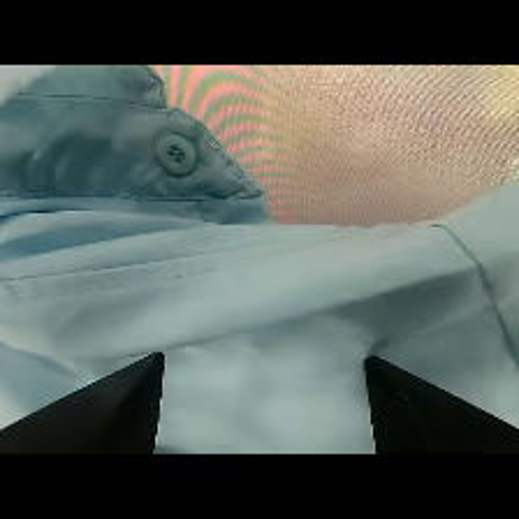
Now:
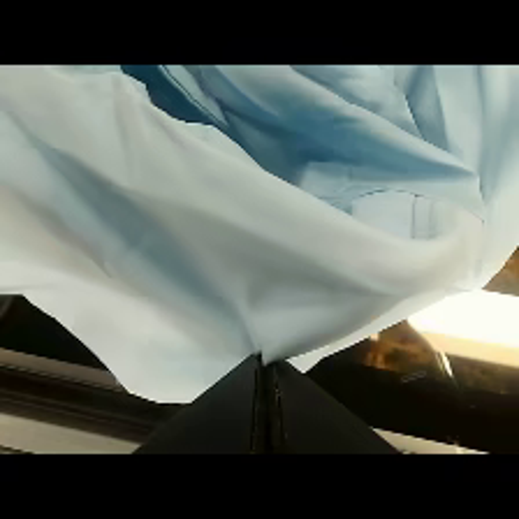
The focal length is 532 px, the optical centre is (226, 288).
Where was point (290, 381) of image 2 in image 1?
on the gripper
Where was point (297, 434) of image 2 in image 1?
on the gripper
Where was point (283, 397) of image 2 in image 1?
on the gripper
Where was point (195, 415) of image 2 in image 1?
on the gripper
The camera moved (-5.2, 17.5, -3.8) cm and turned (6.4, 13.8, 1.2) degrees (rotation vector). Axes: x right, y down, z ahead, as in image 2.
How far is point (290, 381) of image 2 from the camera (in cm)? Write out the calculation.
Match in image 1: it moves with the camera, so can't triangulate
Depth by eye ≈ 13.9 cm
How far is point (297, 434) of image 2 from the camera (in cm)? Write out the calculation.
Match in image 1: it moves with the camera, so can't triangulate
Depth by eye ≈ 11.0 cm
